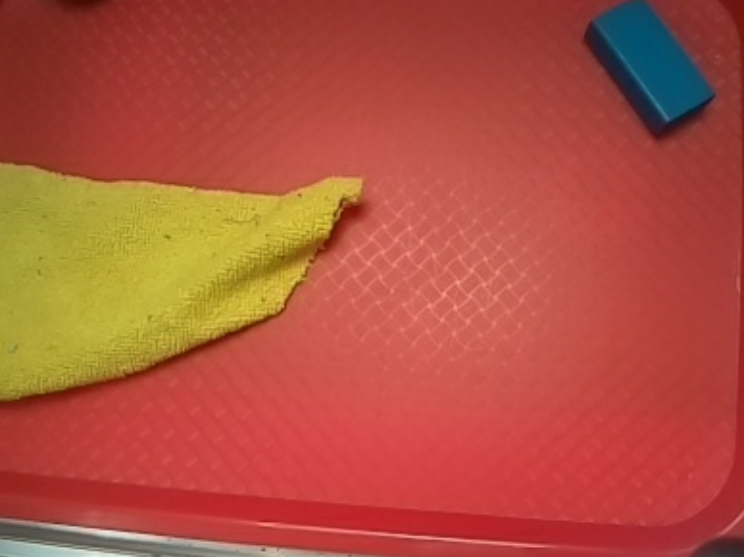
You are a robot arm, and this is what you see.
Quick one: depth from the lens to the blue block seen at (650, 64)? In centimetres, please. 33.2 centimetres.
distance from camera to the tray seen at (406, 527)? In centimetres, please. 31.4 centimetres.
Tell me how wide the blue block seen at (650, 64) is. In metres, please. 0.042 metres.
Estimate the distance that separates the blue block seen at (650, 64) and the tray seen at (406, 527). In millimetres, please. 276 millimetres.
